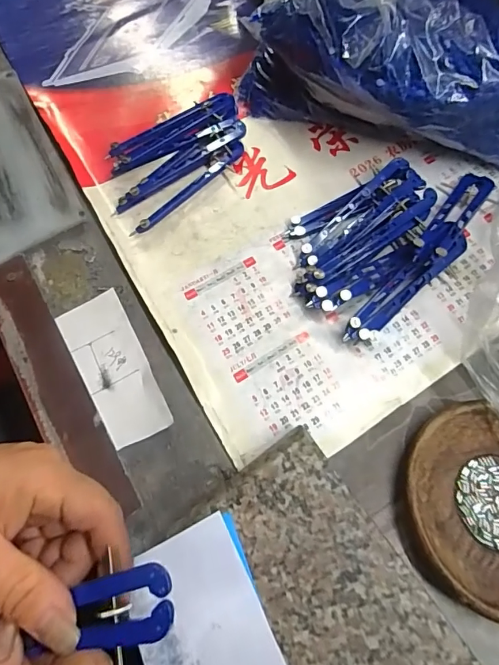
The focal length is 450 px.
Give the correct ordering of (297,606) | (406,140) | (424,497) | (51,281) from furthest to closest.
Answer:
(406,140) > (51,281) > (424,497) > (297,606)

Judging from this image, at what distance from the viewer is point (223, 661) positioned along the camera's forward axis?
0.267 m

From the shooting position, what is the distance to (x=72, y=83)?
0.398 m

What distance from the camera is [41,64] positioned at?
40.1cm

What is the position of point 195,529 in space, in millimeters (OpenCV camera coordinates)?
(-30, 101, 267)

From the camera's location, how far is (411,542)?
1.005ft

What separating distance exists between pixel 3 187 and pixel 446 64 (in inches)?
14.24

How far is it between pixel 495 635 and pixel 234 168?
353 mm

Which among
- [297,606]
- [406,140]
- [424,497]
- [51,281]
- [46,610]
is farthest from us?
[406,140]

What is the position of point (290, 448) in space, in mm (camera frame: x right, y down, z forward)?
(24, 65, 295)

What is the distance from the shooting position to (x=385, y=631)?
27.4 cm

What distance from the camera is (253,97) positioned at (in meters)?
0.384

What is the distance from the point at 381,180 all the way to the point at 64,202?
10.31 inches

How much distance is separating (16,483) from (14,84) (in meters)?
0.368

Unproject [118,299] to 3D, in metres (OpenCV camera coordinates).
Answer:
(-0.100, -0.029, 0.338)

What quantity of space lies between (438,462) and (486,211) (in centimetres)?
20.4

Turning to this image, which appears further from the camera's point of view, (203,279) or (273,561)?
(203,279)

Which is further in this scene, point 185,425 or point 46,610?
point 185,425

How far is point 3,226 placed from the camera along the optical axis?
342 millimetres

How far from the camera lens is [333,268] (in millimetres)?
333

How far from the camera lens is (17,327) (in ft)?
1.069

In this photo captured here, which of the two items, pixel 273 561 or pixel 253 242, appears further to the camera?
pixel 253 242

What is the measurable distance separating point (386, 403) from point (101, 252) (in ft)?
0.789
